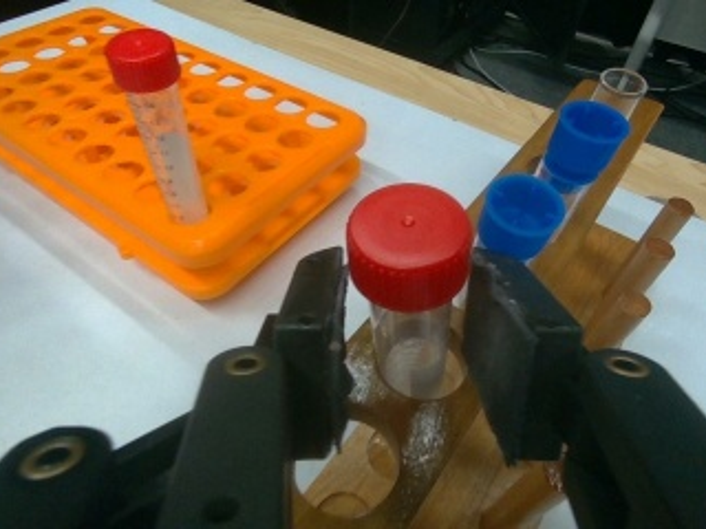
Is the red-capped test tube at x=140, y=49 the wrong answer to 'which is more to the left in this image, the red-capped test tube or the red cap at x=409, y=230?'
no
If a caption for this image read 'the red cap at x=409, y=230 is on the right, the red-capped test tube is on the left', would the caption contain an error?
no
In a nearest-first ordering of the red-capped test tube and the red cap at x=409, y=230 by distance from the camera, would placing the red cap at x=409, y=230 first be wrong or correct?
correct
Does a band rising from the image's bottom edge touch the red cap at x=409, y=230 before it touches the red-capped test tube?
yes
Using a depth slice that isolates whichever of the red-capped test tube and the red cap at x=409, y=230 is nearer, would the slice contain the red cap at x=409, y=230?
yes
